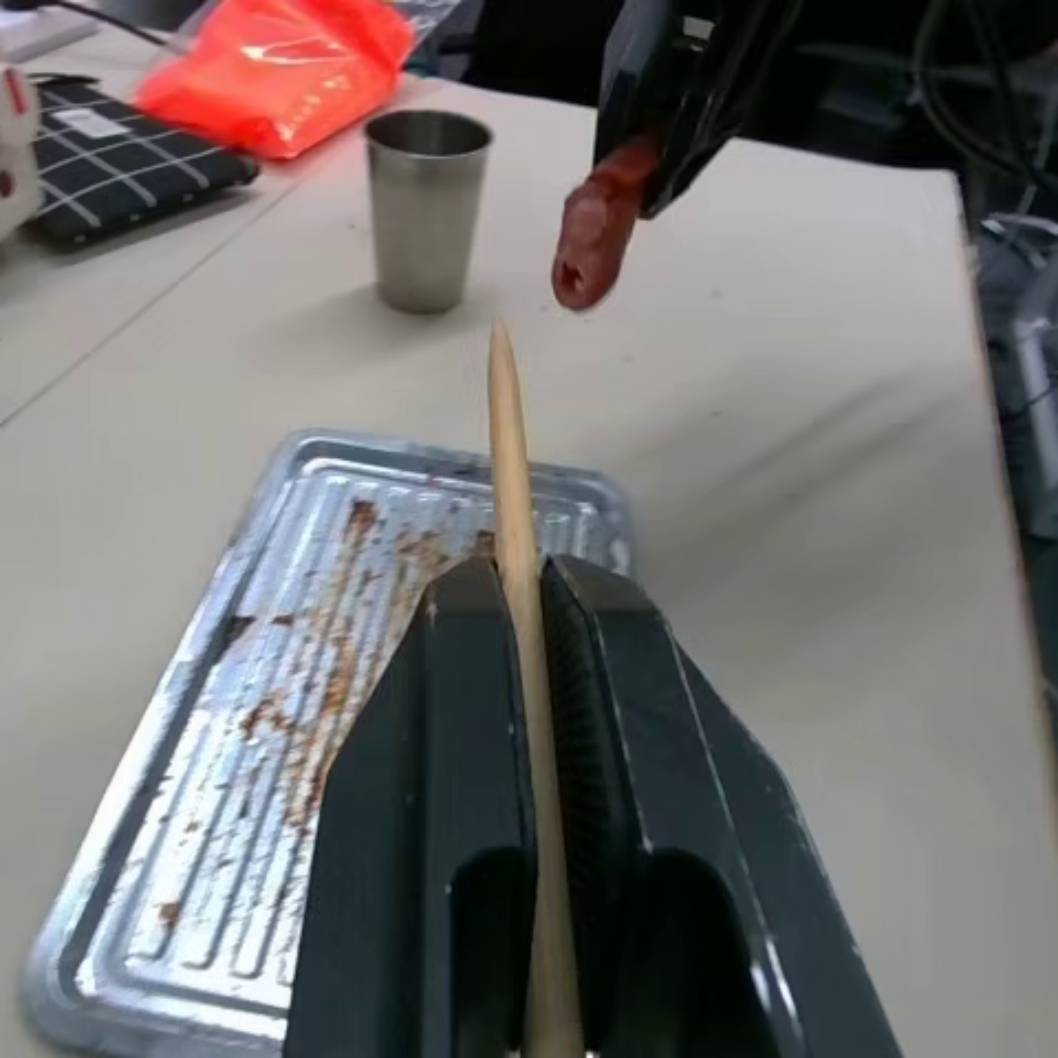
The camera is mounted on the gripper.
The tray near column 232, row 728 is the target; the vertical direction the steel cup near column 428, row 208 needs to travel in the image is down.
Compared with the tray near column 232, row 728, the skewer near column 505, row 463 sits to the right in the photo.
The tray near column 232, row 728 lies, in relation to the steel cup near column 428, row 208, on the left side of it in the image.
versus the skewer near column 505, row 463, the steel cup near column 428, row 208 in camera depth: farther
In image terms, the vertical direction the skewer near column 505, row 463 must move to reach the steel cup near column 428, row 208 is up.
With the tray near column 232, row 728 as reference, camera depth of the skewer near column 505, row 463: closer.
